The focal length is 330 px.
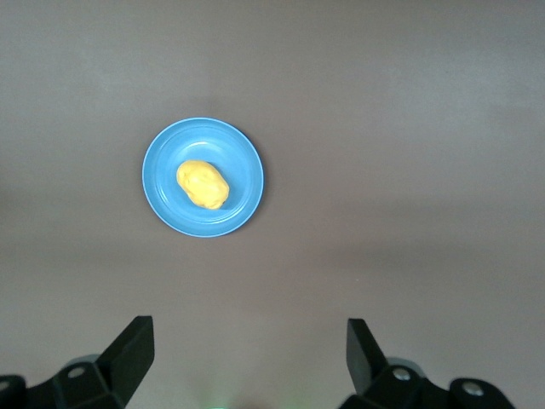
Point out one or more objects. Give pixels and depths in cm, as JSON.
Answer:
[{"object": "potato", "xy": [203, 182], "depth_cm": 50.8}]

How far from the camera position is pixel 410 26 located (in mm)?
513

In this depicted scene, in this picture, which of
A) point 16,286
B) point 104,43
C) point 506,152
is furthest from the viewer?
point 16,286

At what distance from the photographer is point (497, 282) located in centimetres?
60.0

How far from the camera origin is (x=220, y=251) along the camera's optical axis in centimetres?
58.8

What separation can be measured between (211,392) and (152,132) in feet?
1.668

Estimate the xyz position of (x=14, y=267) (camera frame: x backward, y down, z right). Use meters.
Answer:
(-0.593, 0.113, -0.473)

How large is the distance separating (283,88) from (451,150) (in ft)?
0.986

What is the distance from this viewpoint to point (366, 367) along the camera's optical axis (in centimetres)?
11.6

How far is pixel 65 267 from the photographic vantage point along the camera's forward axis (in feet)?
1.948

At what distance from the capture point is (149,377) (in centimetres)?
64.1

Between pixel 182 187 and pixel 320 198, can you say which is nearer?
pixel 182 187

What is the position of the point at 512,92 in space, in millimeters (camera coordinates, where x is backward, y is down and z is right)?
(-534, -186, 389)

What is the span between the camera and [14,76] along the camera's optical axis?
52.4 cm

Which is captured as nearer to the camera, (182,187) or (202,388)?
(182,187)

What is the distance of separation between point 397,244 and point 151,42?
1.745ft

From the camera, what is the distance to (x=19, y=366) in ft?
2.081

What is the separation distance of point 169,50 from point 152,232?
0.303m
